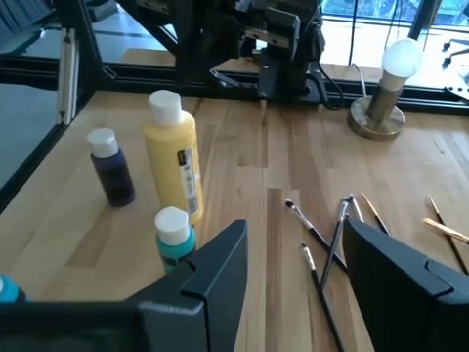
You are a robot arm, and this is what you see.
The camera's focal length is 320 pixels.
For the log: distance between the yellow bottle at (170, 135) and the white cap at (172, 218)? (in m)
Approximately 0.076 meters
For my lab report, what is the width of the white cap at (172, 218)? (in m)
Approximately 0.026 meters
